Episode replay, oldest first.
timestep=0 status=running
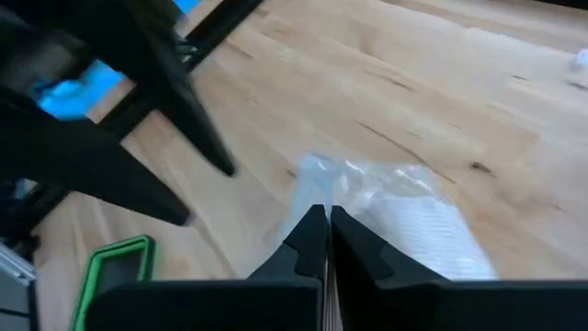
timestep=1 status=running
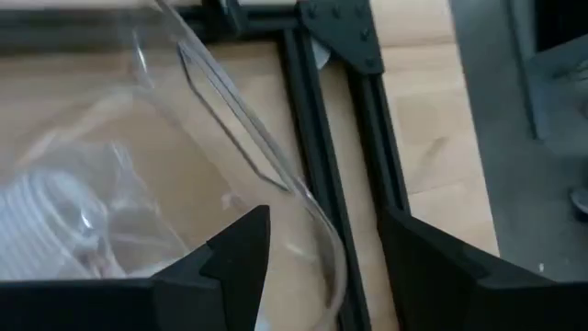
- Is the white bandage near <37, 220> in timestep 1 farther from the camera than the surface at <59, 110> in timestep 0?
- No
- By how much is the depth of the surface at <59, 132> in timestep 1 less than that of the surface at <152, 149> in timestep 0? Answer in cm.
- 30.8 centimetres
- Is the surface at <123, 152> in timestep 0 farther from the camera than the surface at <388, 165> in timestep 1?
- No
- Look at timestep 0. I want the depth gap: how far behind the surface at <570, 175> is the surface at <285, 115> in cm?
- 15.7 centimetres
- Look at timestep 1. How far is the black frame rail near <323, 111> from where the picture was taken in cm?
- 22.0 centimetres
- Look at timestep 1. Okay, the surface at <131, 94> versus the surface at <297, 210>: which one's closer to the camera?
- The surface at <131, 94>
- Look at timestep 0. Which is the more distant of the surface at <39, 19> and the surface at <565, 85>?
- The surface at <565, 85>
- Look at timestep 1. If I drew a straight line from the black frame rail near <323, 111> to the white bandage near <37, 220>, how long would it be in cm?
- 19.1 centimetres
